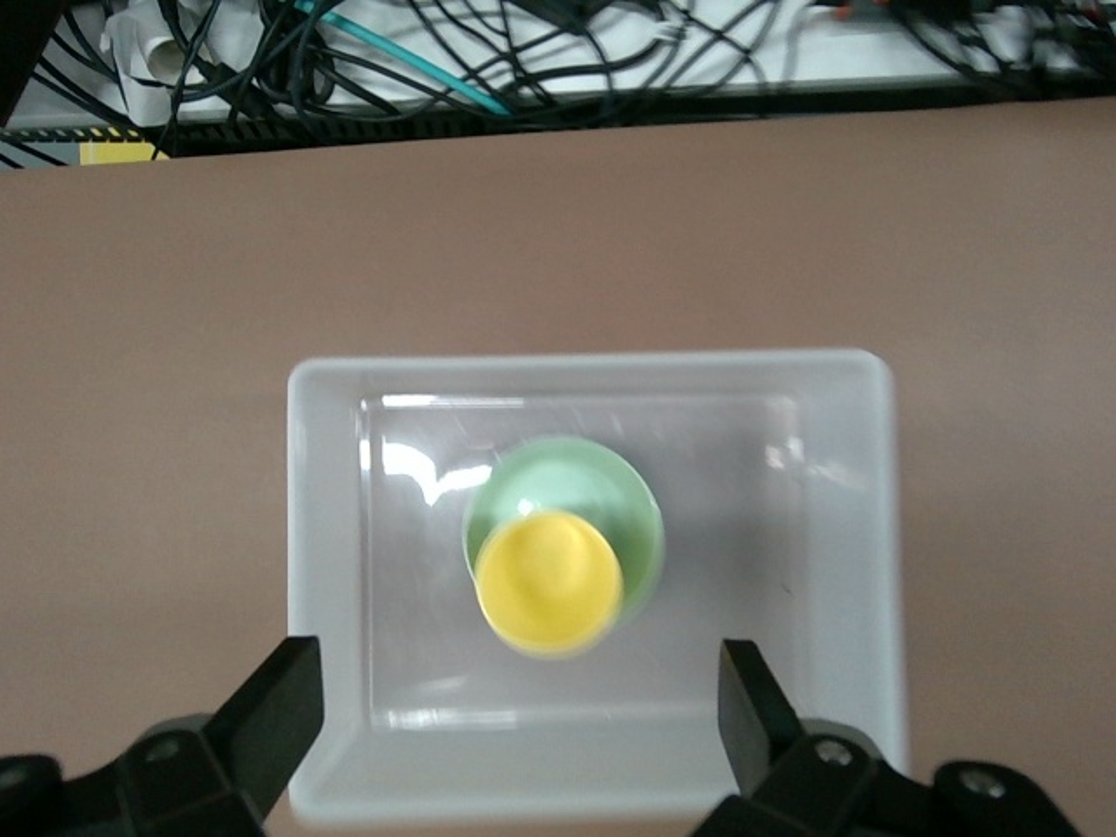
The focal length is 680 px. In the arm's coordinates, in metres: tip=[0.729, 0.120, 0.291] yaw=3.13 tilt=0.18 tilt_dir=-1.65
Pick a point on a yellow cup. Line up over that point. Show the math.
Yellow cup: at (550, 585)
Spot straight below the gripper: (541, 574)
Offset right in the picture ≈ 0.005 m
Offset up in the picture ≈ -0.006 m
Picture right, in the arm's axes = (cos(yaw), sin(yaw)) = (cos(3.13), sin(3.13)) = (-1.000, 0.012)
Picture up, in the arm's axes = (-sin(yaw), cos(yaw)) = (-0.012, -1.000)
Move = offset right × picture right + offset up × picture up = 0.005 × (-1.000, 0.012) + (-0.006) × (-0.012, -1.000) = (-0.005, 0.006) m
New position = tip + move = (0.729, 0.120) + (-0.005, 0.006) = (0.724, 0.126) m
Distance to move = √((-0.005)² + 0.006²) = 0.008 m
Lined up to begin with (within 0.02 m)? 0.008 < 0.02, so yes
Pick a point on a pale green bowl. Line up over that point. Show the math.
Pale green bowl: at (583, 497)
Spot straight below the gripper: (541, 574)
Offset right in the picture ≈ 0.026 m
Offset up in the picture ≈ 0.040 m
Picture right, in the arm's axes = (cos(yaw), sin(yaw)) = (cos(3.13), sin(3.13)) = (-1.000, 0.012)
Picture up, in the arm's axes = (-sin(yaw), cos(yaw)) = (-0.012, -1.000)
Move = offset right × picture right + offset up × picture up = 0.026 × (-1.000, 0.012) + 0.040 × (-0.012, -1.000) = (-0.026, -0.040) m
New position = tip + move = (0.729, 0.120) + (-0.026, -0.040) = (0.703, 0.080) m
Distance to move = √((-0.026)² + (-0.040)²) = 0.048 m
Lined up to begin with (within 0.02 m)? 0.048 ≥ 0.02, so no
